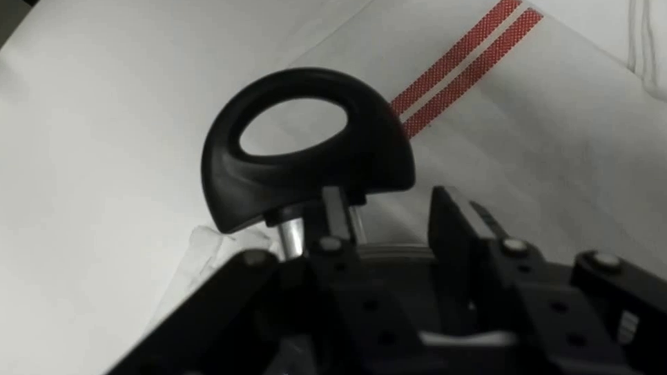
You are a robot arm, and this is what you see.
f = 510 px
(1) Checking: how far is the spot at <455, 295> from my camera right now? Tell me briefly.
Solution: Somewhere near 0.154m.
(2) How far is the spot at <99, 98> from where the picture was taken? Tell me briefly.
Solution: Estimated at 0.337m.
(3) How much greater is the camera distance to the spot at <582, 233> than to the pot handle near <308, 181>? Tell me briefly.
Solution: The spot at <582, 233> is farther by 0.088m.
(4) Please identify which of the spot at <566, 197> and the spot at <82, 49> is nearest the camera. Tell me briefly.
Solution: It's the spot at <566, 197>.
